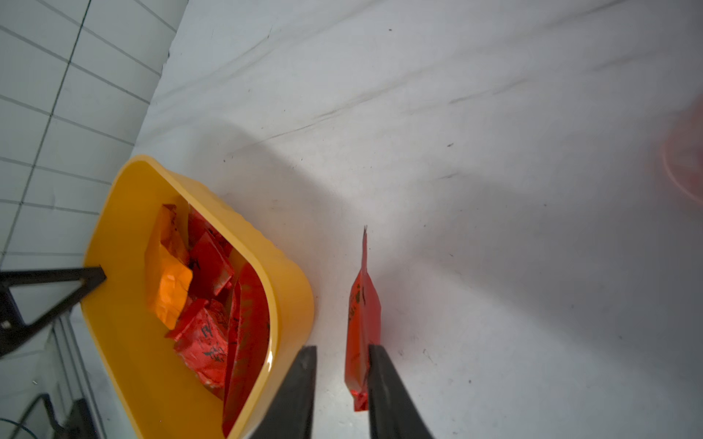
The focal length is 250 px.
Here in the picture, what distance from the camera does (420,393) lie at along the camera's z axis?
156mm

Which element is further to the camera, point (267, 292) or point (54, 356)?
point (54, 356)

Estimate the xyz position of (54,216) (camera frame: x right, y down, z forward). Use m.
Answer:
(-0.499, -0.004, 0.423)

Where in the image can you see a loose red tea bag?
(361,315)

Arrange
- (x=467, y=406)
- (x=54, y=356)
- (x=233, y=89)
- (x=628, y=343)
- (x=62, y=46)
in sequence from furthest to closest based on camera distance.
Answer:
(x=54, y=356) > (x=62, y=46) > (x=233, y=89) > (x=467, y=406) > (x=628, y=343)

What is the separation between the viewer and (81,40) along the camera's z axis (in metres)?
0.395

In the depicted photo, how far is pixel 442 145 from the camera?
17.5 cm

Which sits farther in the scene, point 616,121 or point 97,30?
point 97,30

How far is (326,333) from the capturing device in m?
0.195

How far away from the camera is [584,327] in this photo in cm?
12.4

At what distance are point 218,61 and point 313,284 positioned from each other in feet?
1.094

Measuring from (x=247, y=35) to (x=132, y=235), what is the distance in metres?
0.271

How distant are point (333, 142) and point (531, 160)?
0.147 m

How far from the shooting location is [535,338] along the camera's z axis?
5.24 inches

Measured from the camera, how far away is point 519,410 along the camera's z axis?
0.430ft

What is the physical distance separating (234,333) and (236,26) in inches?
14.59

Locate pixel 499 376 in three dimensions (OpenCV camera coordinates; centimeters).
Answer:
(8.7, 8.2, 13.8)

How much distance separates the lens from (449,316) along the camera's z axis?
0.507ft
